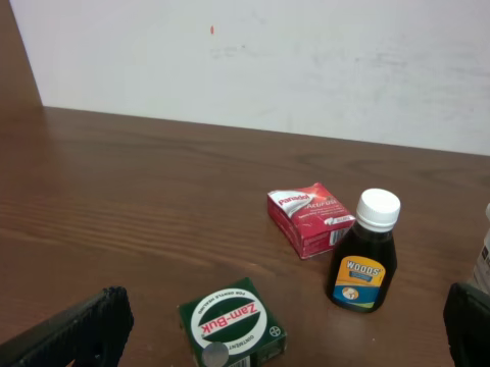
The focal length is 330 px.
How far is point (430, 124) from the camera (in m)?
0.57
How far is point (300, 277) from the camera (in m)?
0.32
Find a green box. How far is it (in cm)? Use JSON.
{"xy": [231, 326], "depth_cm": 24.2}
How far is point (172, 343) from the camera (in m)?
0.26
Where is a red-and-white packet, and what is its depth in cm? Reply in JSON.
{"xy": [312, 218], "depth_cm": 34.3}
